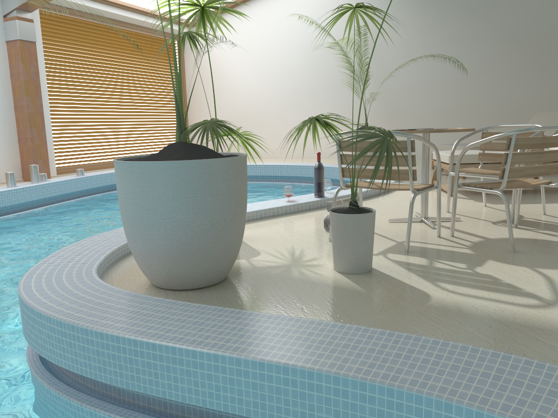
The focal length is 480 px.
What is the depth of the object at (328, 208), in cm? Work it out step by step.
Opposite edges: (341, 199), (325, 231)
True size ≈ 27.2 cm
Size in the image = sqrt((341 - 325)^2 + (231 - 199)^2) = 36 px
Depth = focal length * true size / size in the image = 480 * 27.2 / 36 = 362.7 cm
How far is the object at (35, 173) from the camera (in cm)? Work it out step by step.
Opposite edges: (33, 164), (35, 183)
True size ≈ 26.4 cm
Size in the image = sqrt((35 - 33)^2 + (183 - 164)^2) = 19 px
Depth = focal length * true size / size in the image = 480 * 26.4 / 19 = 666.9 cm
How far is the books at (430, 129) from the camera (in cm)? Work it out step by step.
Opposite edges: (407, 129), (448, 129)
True size ≈ 30.8 cm
Size in the image = 448 - 407 = 41 px
Depth = focal length * true size / size in the image = 480 * 30.8 / 41 = 360.6 cm
